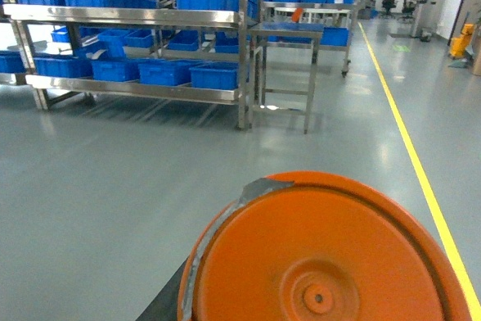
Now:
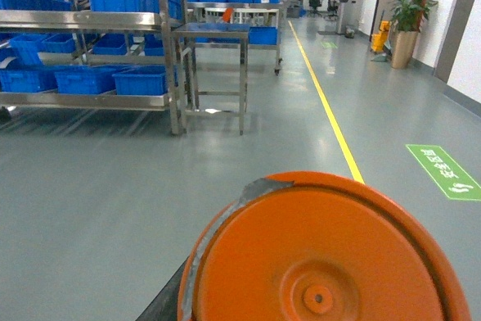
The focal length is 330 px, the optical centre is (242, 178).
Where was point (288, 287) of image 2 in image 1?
moved
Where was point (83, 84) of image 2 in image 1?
[162, 76]
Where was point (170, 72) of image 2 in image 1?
[243, 68]
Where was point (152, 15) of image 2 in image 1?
[231, 13]
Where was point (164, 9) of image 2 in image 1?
[242, 8]
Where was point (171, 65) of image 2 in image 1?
[244, 62]
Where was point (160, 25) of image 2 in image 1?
[238, 23]
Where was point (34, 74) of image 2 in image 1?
[121, 65]
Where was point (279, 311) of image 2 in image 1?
moved
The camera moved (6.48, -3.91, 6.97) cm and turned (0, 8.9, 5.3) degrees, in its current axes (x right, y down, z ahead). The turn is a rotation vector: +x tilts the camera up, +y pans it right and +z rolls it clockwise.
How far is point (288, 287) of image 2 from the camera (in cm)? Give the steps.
Same point in image 1: it moved, so can't triangulate
Estimated depth ≈ 7.9 cm
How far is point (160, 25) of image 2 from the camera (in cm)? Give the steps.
Same point in image 1: (238, 23)
Lens distortion: small
Without the rotation = (238, 23) rotated by (0, -8.9, -5.3) degrees = (172, 24)
Parallax in x = 172 - 160 = 12 px
Pixels from centre = 172 - 242 = -70 px
Depth = (focal length * move right - pixels from centre * move ahead) / parallax = (330 * 6.48 - (-70) * 6.97) / 12 = (2138.4 - (-487.9)) / 12 = 2626.3 / 12 = 218.9 cm
